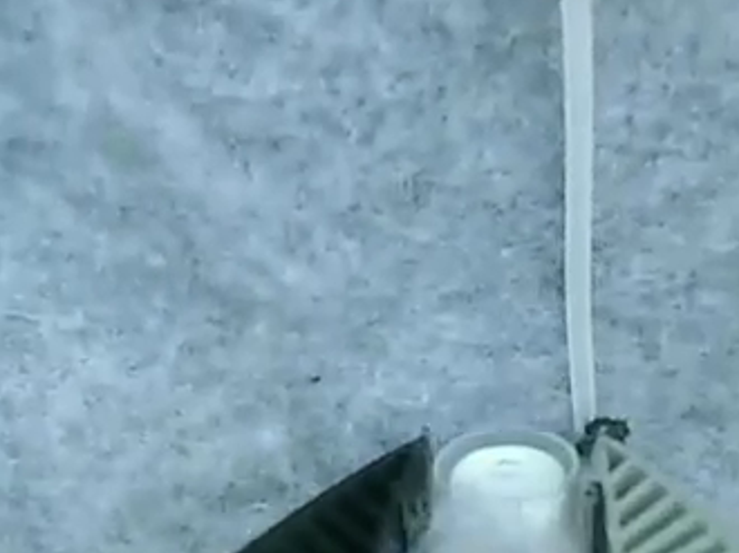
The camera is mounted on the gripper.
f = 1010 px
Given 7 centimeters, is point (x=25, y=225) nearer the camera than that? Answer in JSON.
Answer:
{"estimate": false}
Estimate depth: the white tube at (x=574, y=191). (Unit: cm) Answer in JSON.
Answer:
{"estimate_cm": 11.3}
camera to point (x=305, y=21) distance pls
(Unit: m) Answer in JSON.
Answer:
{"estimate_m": 0.110}
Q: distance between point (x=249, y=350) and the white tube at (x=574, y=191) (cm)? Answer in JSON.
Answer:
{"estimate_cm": 4.4}
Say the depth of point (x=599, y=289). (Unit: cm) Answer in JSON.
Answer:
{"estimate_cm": 11.6}
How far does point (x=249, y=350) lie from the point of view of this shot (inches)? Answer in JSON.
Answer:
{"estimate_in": 5.0}
